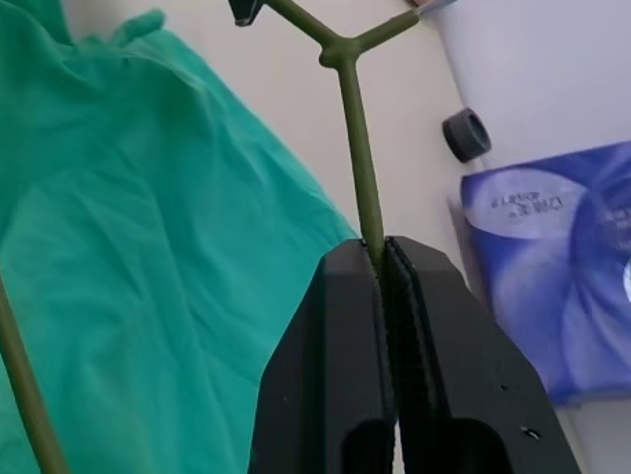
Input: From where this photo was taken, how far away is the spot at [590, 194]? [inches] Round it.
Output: 21 in
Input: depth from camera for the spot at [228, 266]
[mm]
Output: 290 mm
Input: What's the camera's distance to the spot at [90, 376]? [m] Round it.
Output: 0.20 m
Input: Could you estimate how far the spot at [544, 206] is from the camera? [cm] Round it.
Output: 55 cm
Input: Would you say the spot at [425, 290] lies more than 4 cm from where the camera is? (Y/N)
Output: Y
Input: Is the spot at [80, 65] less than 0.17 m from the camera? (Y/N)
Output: N
